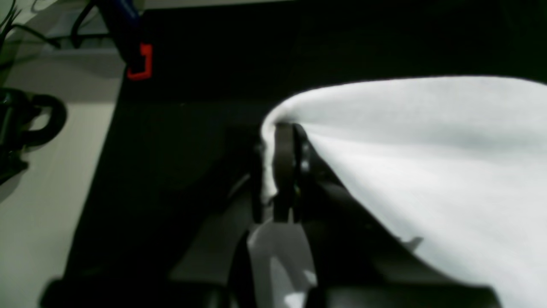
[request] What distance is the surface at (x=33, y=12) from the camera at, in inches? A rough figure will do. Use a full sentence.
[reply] The range from the camera to the surface at (x=33, y=12) is 18 inches.
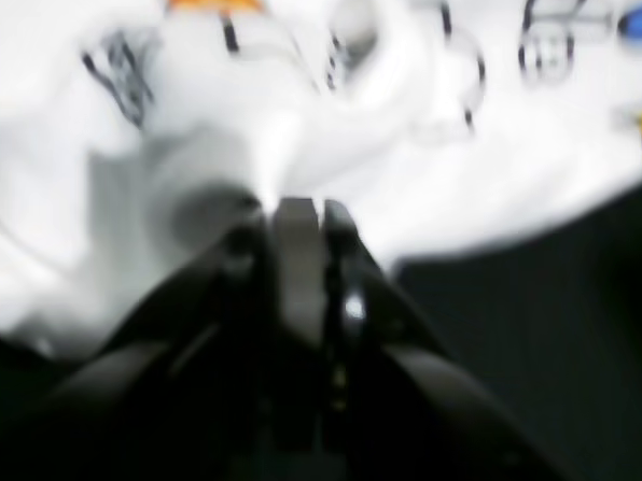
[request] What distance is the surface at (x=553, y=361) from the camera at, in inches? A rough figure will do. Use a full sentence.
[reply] The range from the camera to the surface at (x=553, y=361) is 9 inches.
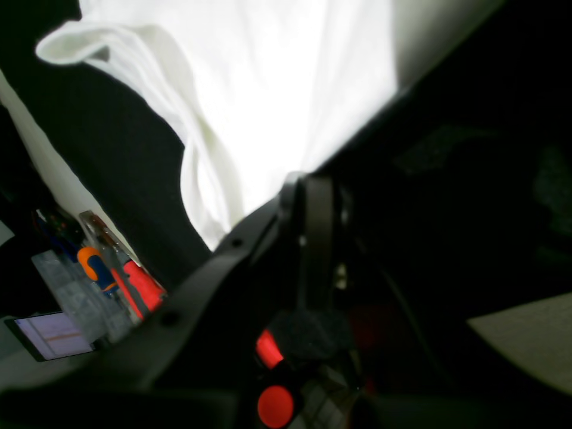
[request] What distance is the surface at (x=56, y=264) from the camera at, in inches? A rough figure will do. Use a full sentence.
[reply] The range from the camera to the surface at (x=56, y=264) is 24 inches.
